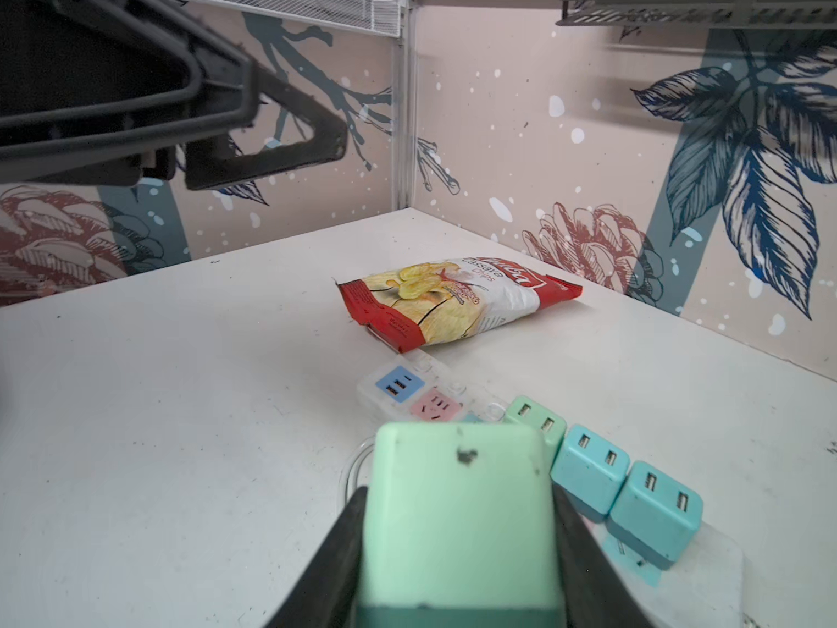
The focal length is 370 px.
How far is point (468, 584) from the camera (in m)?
0.070
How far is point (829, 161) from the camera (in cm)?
44.4
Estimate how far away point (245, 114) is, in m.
0.098
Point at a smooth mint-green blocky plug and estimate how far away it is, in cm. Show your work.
Pixel: (458, 528)
Opposite edges: (363, 524), (554, 524)
Apparent size = 554 - 363 = 191 px
True size: about 3.9 cm
Distance = focal length * true size / apparent size = 370 * 3.9 / 191 = 7.6 cm
